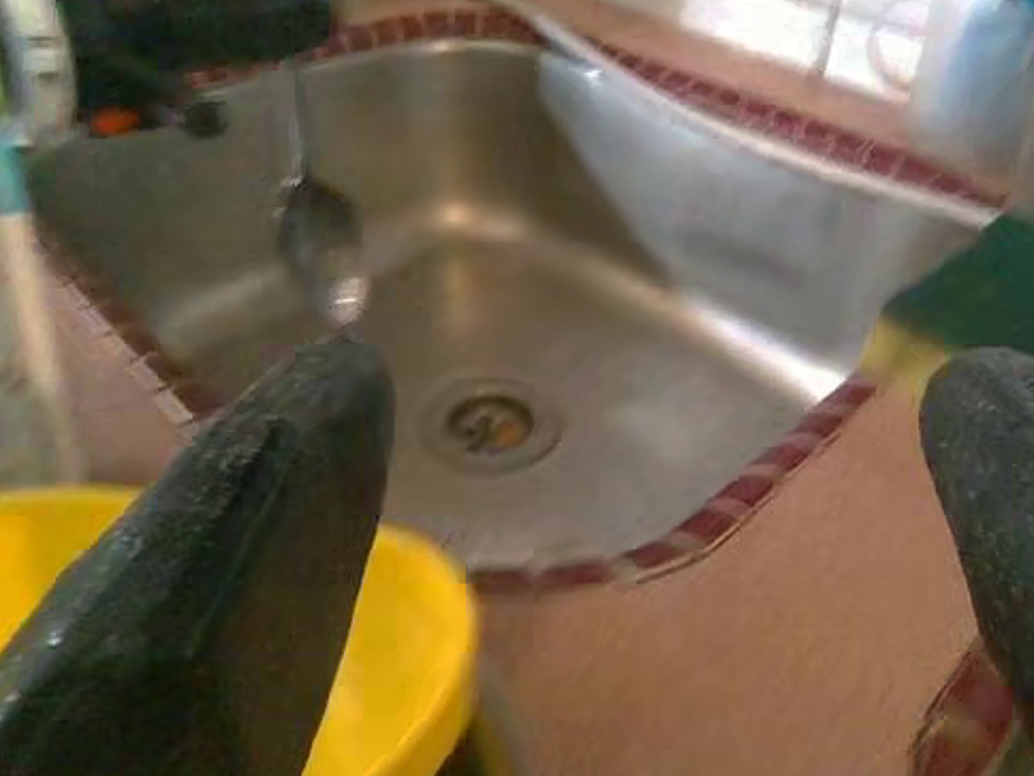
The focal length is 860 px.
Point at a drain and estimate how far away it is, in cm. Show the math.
Location: (486, 424)
Opposite edges: (424, 426), (560, 426)
Size in the image = 560 − 424 = 136 px
Physical size ≈ 8.0 cm
Distance = focal length × physical size / size in the image = 860 × 8.0 / 136 = 50.6 cm
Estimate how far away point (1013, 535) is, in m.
0.079
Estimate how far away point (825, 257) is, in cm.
46.4
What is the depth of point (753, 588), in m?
0.221
